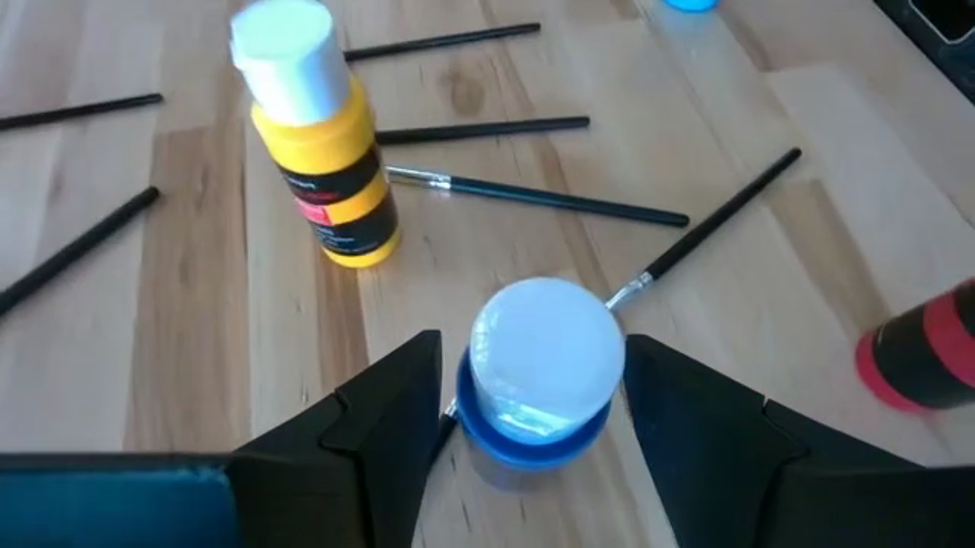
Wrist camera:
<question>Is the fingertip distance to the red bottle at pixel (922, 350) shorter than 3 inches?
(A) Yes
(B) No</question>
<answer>B</answer>
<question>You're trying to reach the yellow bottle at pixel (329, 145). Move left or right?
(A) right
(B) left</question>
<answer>B</answer>
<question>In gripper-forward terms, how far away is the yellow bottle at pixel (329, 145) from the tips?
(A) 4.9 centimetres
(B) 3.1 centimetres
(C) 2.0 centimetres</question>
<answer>A</answer>
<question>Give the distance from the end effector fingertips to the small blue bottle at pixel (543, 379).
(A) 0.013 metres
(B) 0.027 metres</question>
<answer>B</answer>
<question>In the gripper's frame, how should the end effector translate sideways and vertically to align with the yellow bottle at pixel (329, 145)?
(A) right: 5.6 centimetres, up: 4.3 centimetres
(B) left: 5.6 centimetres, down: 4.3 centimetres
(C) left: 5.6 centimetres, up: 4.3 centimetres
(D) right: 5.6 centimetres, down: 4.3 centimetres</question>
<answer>C</answer>
